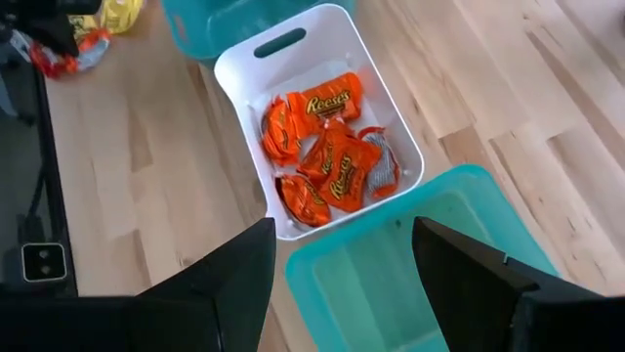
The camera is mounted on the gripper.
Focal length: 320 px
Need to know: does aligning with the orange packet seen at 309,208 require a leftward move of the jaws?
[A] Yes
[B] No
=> A
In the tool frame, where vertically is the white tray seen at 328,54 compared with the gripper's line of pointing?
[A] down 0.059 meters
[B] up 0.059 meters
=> B
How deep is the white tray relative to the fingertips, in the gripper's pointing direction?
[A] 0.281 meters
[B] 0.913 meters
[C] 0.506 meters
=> A
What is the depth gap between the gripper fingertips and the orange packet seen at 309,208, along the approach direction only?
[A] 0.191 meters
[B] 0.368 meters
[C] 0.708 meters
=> A
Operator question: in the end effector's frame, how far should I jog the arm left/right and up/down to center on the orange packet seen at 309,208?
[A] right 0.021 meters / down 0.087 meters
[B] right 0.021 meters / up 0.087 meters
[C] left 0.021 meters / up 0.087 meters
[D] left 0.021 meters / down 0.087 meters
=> D
